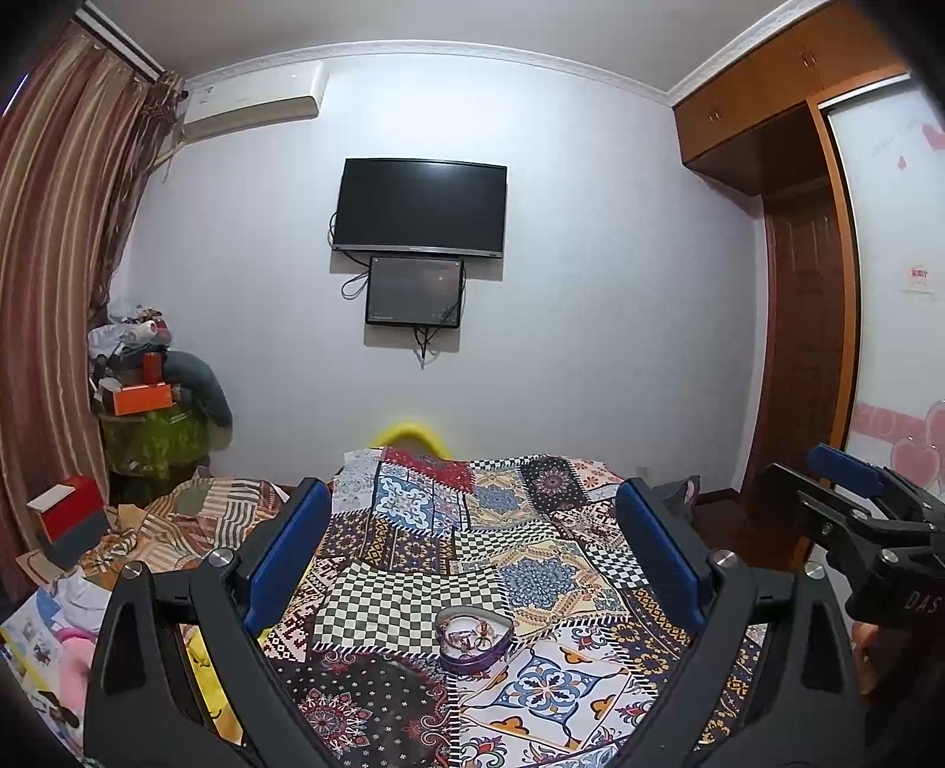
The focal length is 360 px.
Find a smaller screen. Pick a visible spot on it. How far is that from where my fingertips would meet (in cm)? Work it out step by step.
Where the fingertips would meet: at (473, 475), depth ≈ 13.1 cm
Smaller screen: at (414, 291), depth ≈ 143.7 cm
Ahead = object depth - fingertip depth = 143.7 - 13.1 = 130.6 cm
Right of the fingertips ≈ -24.3 cm
Down from the fingertips ≈ -39.8 cm
Total distance = √(ahead² + right² + down²) = √(130.6² + (-24.3)² + (-39.8)²) = 138.7 cm
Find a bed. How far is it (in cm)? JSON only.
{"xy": [567, 674], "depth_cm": 28.3}
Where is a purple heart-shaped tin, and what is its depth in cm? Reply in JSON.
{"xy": [473, 638], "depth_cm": 36.2}
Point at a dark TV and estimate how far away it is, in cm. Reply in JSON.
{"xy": [421, 207], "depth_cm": 139.1}
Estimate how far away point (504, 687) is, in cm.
27.6
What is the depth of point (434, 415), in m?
1.59
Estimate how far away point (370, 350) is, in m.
1.51
